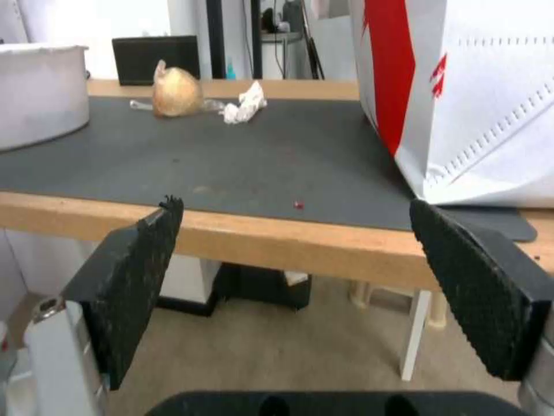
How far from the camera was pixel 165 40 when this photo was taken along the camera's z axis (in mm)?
741

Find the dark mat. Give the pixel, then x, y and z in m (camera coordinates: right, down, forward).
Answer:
(231, 156), at (-0.058, -0.045, 0.347)

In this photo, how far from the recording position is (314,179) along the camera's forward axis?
29.3 cm

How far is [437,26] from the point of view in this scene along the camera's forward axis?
0.661 feet

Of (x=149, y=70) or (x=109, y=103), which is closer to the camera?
(x=109, y=103)

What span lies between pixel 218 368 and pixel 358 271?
983mm

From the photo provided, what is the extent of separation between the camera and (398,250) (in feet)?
0.67

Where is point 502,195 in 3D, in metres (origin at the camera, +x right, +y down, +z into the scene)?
(0.181, -0.006, 0.223)

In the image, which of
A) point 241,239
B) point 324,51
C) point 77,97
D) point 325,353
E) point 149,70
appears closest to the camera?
point 241,239

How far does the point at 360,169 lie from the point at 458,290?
0.22 meters

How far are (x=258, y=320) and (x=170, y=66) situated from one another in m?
0.82

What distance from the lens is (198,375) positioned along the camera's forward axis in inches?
40.69

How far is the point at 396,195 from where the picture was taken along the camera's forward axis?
262 mm

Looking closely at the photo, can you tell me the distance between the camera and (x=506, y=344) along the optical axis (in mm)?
75

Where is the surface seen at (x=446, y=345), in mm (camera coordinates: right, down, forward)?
(650, 405, 1072)

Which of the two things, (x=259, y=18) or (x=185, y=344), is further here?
(x=259, y=18)

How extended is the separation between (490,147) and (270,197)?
0.18 m

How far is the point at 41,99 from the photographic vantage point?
373 millimetres
